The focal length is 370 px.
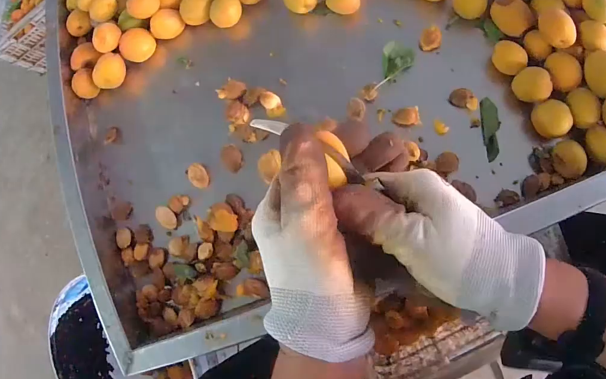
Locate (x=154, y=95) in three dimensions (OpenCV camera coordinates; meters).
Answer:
(-0.180, -0.119, 0.412)

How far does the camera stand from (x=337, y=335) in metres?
0.193

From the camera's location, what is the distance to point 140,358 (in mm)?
322

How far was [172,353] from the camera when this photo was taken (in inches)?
12.40

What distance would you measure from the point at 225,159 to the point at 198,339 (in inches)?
7.16

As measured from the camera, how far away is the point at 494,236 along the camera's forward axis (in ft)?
0.600

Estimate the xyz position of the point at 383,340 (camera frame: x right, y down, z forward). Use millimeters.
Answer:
(149, 276, 625)

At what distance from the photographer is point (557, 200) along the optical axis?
0.874ft

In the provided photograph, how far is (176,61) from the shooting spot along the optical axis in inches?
16.41

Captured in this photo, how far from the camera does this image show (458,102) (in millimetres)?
338

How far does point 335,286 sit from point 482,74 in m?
0.288

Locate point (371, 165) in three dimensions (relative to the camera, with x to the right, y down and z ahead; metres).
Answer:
(0.046, -0.017, 0.247)

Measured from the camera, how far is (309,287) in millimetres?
194

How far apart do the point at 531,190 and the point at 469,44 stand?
0.558 ft

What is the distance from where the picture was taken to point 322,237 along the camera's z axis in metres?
0.195
